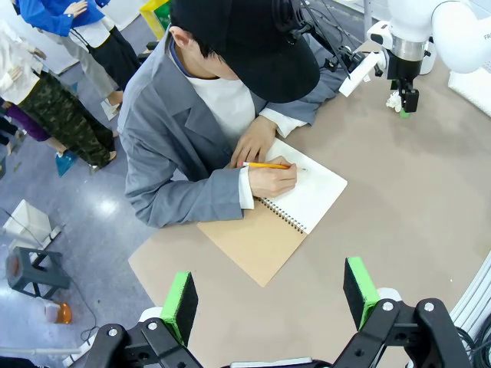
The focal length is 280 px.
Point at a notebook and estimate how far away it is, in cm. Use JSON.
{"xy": [259, 241], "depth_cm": 56.6}
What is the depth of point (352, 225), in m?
0.53
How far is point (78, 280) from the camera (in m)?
1.66
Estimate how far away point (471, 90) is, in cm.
54.9
